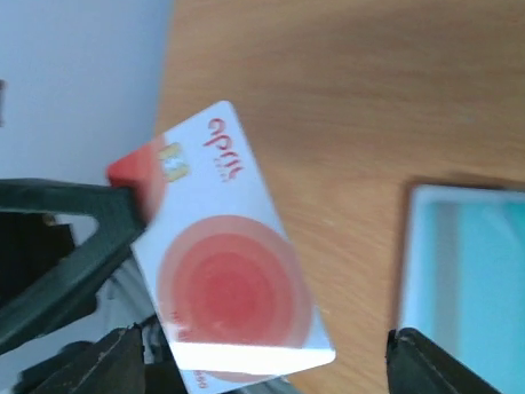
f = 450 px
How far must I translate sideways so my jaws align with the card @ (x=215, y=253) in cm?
Left: 1.6 cm.
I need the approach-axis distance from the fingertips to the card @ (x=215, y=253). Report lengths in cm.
4.8 cm.
